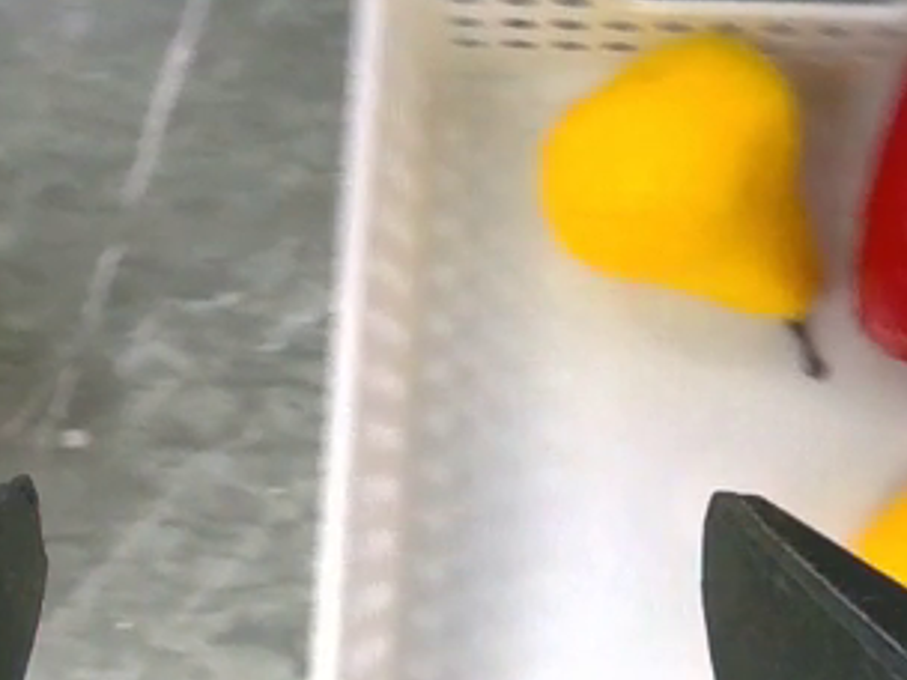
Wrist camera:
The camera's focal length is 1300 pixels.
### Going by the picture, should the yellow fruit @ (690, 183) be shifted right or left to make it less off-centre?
left

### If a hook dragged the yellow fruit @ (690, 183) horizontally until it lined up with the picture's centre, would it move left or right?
left

